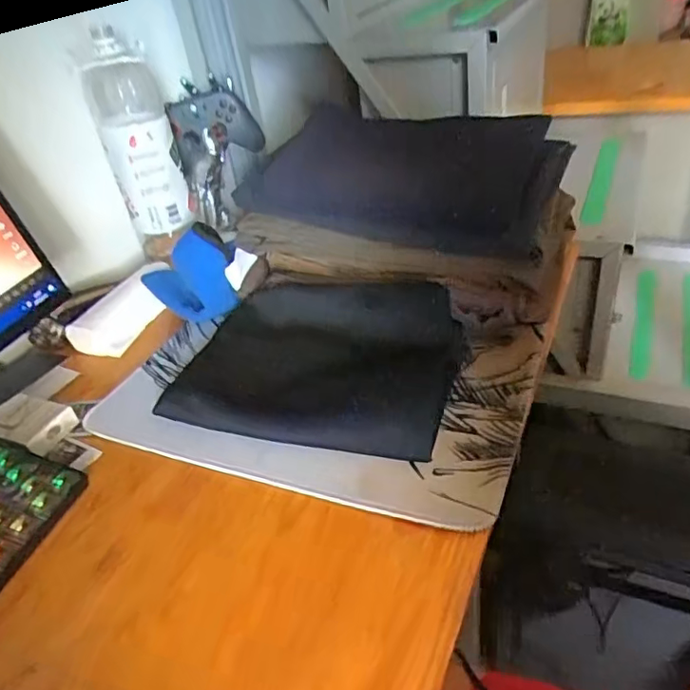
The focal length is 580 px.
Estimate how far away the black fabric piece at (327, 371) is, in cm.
59.7
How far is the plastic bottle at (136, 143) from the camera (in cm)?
69.7
